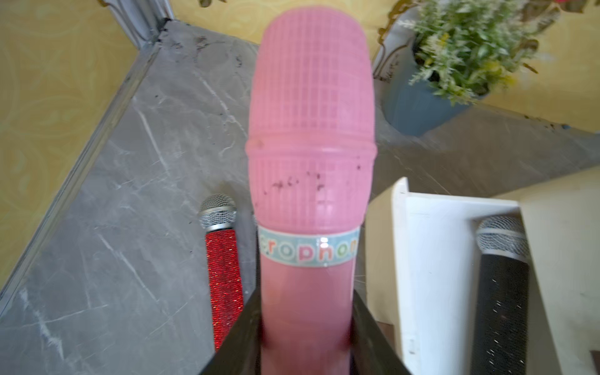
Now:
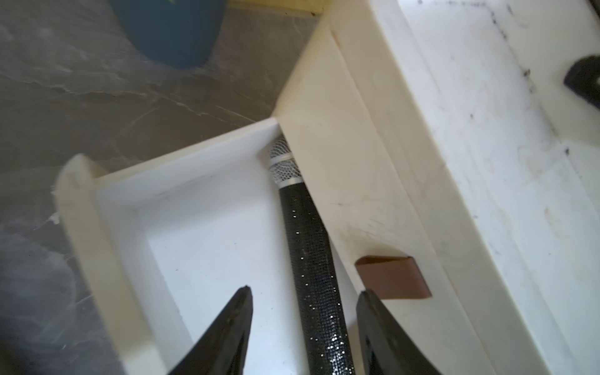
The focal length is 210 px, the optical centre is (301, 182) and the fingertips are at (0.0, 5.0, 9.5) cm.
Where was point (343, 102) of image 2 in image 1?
out of view
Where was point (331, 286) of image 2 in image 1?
[518, 358]
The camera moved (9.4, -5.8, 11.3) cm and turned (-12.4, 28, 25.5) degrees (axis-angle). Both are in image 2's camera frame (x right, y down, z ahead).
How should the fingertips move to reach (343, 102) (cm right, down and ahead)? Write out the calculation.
Same point in image 1: out of view, so can't triangulate
Depth by eye ≈ 10.4 cm
Right of the camera ≈ 2.1 cm
Down from the camera ≈ -3.7 cm
From the fingertips = (right, down, depth) − fingertips = (2.1, -3.7, 10.4) − (0.0, 5.0, 9.5) = (2.1, -8.7, 0.9) cm
Would the fingertips close on that exact spot? no
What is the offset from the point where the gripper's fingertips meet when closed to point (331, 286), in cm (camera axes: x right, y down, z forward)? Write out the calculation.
Same point in image 1: (518, 358)
Lens distortion: small
With the camera's turn undone = (518, 358) rotated by (12.4, -28, -25.5) degrees = (386, 205)
Parallax in y = 205 − 286 = -81 px
Pixels from centre = 205 − 182 = 23 px
Depth = (focal length × move down − pixels from centre × move ahead) / parallax = (210 × (-5.8) − 23 × 11.3) / (-81) = (-1218 − 259.9) / (-81) = -1477.9 / (-81) = 18.2 cm
Right of the camera ≈ 2.6 cm
Down from the camera ≈ 8.6 cm
From the fingertips = (right, down, depth) − fingertips = (2.6, 8.6, 18.2) − (0.0, 5.0, 9.5) = (2.6, 3.6, 8.7) cm
Would the fingertips close on that exact spot? no
